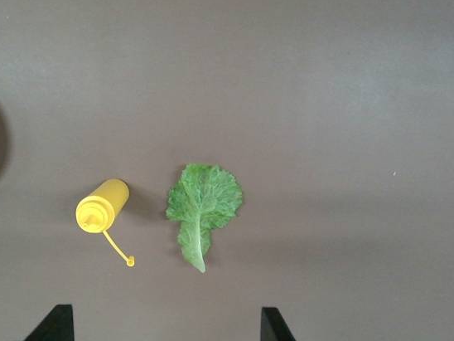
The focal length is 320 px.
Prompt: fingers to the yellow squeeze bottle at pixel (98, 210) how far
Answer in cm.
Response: 24cm

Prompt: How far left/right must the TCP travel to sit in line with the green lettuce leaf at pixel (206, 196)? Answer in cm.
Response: Right 4cm

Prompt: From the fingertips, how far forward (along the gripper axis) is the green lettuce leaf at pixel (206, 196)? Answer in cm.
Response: 35cm

